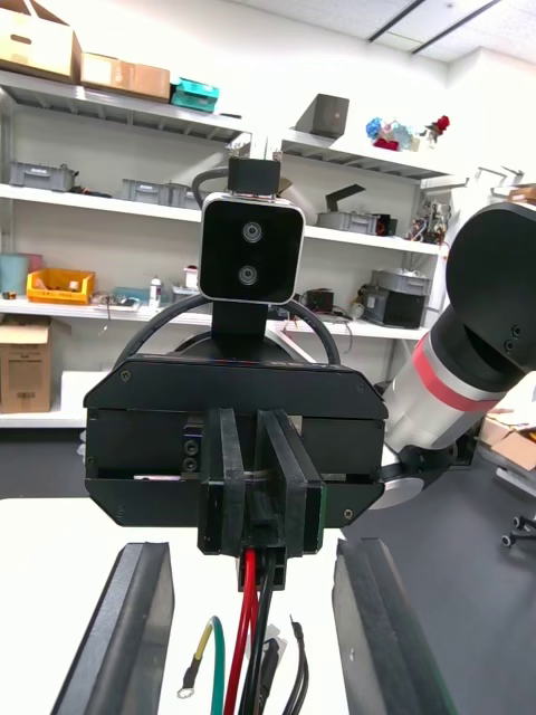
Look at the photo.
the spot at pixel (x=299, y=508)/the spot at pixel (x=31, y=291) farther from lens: the spot at pixel (x=31, y=291)
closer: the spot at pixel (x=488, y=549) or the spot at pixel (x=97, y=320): the spot at pixel (x=488, y=549)
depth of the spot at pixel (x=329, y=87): 2.69 meters
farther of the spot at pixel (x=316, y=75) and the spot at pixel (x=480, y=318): the spot at pixel (x=316, y=75)
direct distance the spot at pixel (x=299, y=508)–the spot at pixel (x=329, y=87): 3.12 meters
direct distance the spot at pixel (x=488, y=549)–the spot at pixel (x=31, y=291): 2.64 meters
